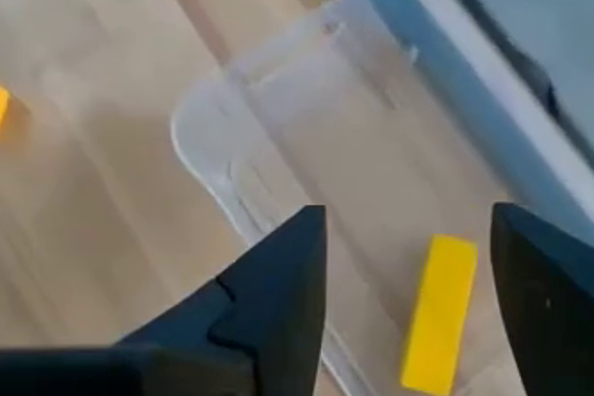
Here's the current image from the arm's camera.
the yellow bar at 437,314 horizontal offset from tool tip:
Right: 2.7 cm.
